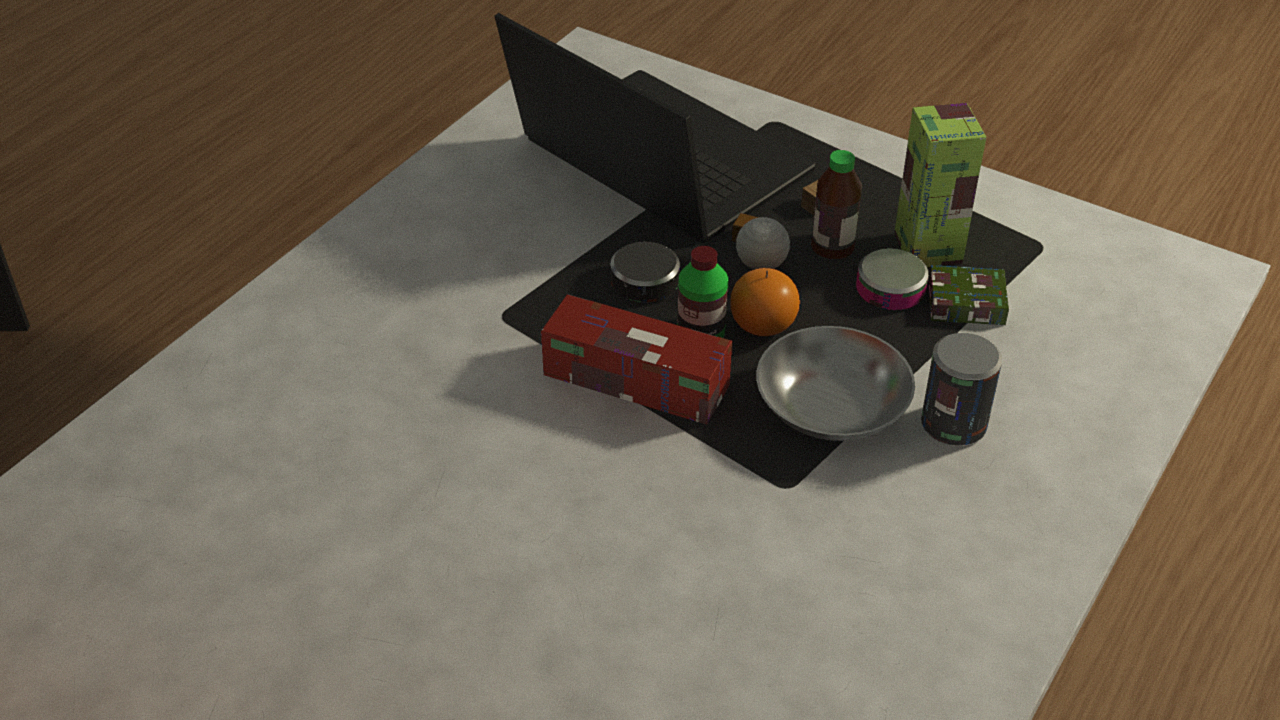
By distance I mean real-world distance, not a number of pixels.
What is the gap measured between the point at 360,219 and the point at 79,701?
0.763 metres

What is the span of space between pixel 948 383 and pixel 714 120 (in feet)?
2.161

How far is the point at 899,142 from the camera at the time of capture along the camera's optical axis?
213.3 centimetres

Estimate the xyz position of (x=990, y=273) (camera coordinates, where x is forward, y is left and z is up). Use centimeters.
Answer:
(188.3, -43.0, 10.6)

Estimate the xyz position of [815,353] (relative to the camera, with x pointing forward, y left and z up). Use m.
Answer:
(1.785, -0.204, 0.008)

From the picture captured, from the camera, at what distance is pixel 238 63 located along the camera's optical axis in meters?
3.498

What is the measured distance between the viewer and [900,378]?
174.0 centimetres

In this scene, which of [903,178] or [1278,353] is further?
[1278,353]

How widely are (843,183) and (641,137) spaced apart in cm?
25.5

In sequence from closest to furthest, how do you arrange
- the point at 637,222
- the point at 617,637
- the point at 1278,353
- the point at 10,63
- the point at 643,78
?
1. the point at 617,637
2. the point at 637,222
3. the point at 643,78
4. the point at 1278,353
5. the point at 10,63

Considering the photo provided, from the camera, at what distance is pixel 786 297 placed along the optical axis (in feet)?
5.882

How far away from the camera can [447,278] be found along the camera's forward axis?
6.287 ft

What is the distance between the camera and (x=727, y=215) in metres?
1.991

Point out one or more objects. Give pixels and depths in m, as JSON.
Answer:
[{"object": "ball", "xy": [763, 243], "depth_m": 1.880}]

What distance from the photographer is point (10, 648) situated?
1503 mm

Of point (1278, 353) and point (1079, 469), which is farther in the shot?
point (1278, 353)

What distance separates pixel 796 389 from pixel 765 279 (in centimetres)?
13.7

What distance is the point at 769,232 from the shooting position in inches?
74.12
